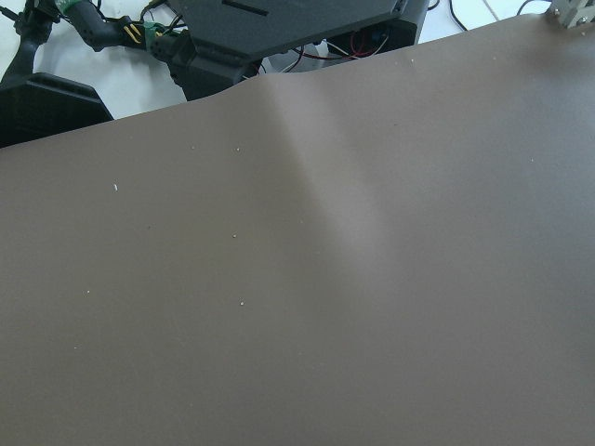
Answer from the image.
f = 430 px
Which is the closer of the two, the point at column 273, row 49 or the point at column 503, row 409?
[A] the point at column 273, row 49 [B] the point at column 503, row 409
Answer: [B] the point at column 503, row 409
quick q: the point at column 528, row 210 farther from cam than the point at column 401, row 388?
[A] No [B] Yes
Answer: [B] Yes
How far does the point at column 571, row 304 lie from the point of view of this shot?
[A] 105 cm [B] 33 cm [C] 59 cm
Answer: [B] 33 cm
Give me the range from the camera to the point at column 377, row 189.
[A] 38 cm [B] 55 cm [C] 26 cm [D] 81 cm
Answer: [A] 38 cm
Please tell me the depth of the point at column 300, row 323 as seen from the camera.
[A] 33 cm [B] 13 cm [C] 20 cm [D] 54 cm
Answer: [A] 33 cm
